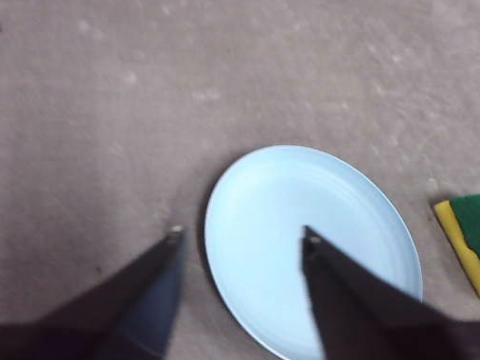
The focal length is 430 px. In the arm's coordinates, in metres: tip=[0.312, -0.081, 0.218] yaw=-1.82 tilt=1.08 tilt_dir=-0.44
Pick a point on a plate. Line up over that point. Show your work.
Plate: pixel (281, 189)
Spot straight below the gripper: below the picture
Offset right in the picture ≈ 0.106 m
Offset up in the picture ≈ 0.174 m
Picture right, in the arm's axes = (cos(yaw), sin(yaw)) = (cos(-1.82), sin(-1.82)) = (-0.247, -0.969)
Picture up, in the arm's axes = (-sin(yaw), cos(yaw)) = (0.969, -0.247)
Move = offset right * picture right + offset up * picture up = 0.106 * (-0.247, -0.969) + 0.174 * (0.969, -0.247) = (0.142, -0.146) m
Target = tip + move = (0.312, -0.081) + (0.142, -0.146) = (0.454, -0.227) m
Distance to move = sqrt(0.142^2 + (-0.146)^2) = 0.204 m
Lined up to begin with (within 0.02 m)? 0.204 >= 0.02, so no
